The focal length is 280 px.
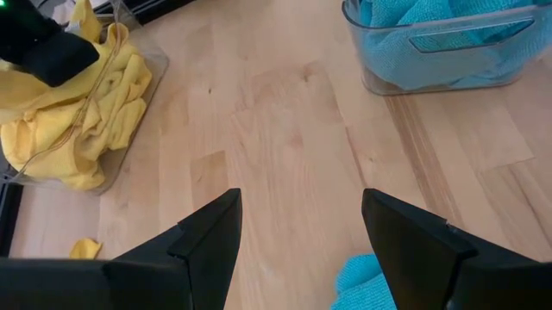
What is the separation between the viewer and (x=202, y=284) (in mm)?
66

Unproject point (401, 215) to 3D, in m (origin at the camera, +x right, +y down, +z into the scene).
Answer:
(0.035, 0.017, 0.079)

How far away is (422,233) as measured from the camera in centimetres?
7.0

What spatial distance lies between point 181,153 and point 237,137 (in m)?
0.078

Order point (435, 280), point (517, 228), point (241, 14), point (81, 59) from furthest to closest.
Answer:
point (241, 14) → point (81, 59) → point (517, 228) → point (435, 280)

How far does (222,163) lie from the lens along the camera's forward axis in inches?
12.90

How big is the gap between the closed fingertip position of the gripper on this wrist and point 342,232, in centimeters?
16.4

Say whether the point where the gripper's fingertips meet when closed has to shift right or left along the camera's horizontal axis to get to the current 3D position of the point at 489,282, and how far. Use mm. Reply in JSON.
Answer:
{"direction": "right", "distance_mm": 28}

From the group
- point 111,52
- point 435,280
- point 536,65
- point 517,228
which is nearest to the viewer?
point 435,280

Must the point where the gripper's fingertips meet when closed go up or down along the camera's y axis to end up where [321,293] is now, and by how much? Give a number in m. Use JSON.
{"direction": "down", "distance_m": 0.101}

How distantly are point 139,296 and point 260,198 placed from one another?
255 mm

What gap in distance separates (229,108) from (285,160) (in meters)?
0.108

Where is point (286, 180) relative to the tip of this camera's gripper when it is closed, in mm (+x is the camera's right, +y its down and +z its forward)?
(-1, 5, 184)

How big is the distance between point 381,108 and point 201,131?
216 millimetres

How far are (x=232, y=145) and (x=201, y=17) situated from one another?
0.781ft

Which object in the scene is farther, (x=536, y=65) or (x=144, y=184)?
(x=144, y=184)

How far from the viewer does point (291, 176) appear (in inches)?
11.56

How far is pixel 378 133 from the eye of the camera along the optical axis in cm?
27.9

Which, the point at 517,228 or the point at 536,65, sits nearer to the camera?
the point at 517,228

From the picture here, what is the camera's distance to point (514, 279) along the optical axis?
0.149 feet

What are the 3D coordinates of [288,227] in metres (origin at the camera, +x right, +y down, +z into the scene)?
(0.010, 0.069, 0.276)

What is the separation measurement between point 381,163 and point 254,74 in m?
0.194

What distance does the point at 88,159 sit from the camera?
13.10 inches

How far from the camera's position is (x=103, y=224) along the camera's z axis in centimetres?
35.5

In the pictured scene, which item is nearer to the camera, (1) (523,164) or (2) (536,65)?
(1) (523,164)

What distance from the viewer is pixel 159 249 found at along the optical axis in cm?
6.2

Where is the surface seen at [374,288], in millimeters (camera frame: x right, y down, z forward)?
(72, 97, 206)
